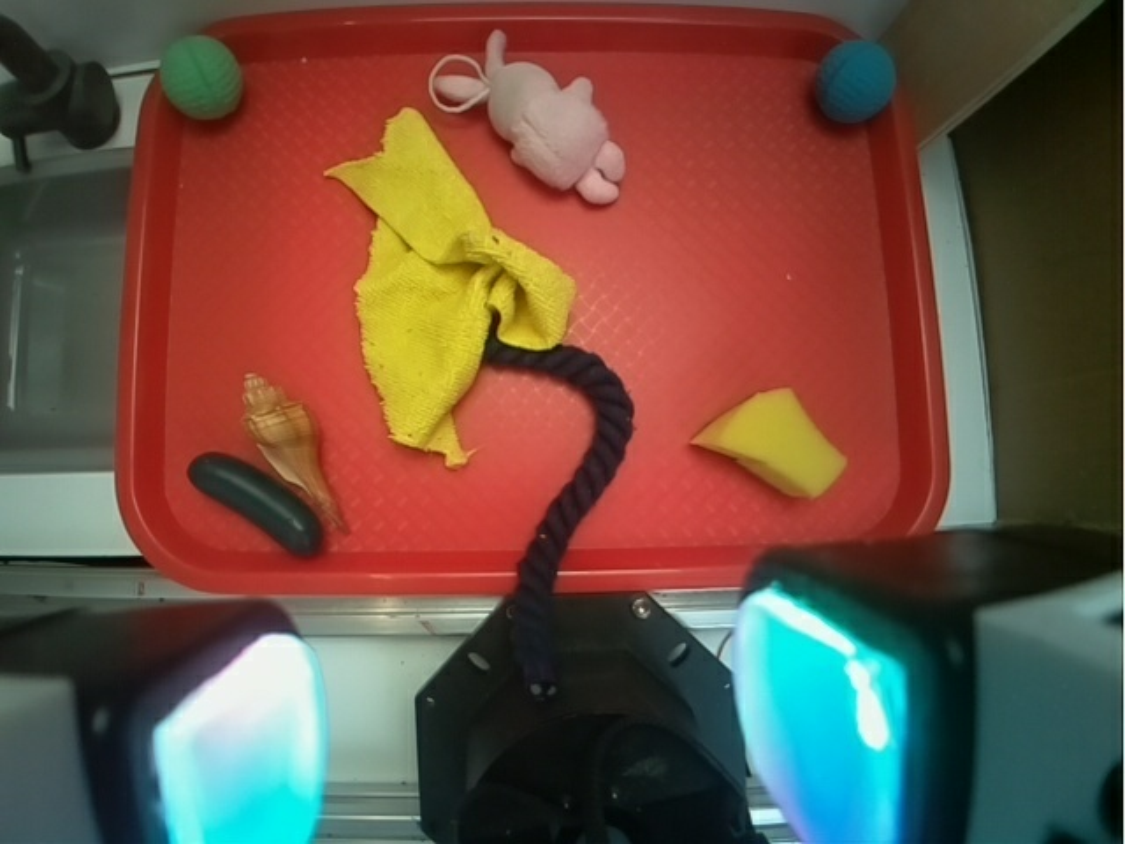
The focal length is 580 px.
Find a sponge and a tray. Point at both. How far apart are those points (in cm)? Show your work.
Sponge: at (774, 442), depth: about 27.0 cm
Tray: at (756, 264), depth: about 29.1 cm
Gap in the image plane: about 9.0 cm
Depth gap = 29.1 - 27.0 = 2.1 cm
Total distance = sqrt(gap in the image plane^2 + depth gap^2) = sqrt(9.0^2 + 2.1^2) = 9.2 cm
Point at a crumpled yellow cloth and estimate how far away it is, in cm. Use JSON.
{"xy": [431, 291], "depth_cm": 26.9}
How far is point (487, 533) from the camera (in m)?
0.28
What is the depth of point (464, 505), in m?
0.28
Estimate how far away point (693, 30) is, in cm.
29.0
